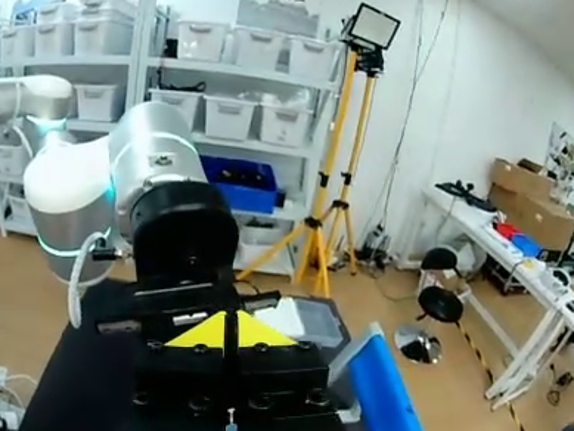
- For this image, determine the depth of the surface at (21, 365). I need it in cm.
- The surface at (21, 365) sits about 96.9 cm away.
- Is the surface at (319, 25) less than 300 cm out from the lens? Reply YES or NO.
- YES
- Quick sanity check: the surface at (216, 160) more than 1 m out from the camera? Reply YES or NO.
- YES
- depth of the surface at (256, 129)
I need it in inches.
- Approximately 71.7 in.
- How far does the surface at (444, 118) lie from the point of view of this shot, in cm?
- I'd say 249.6 cm.
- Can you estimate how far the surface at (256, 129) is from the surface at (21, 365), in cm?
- I'd say 188.0 cm.
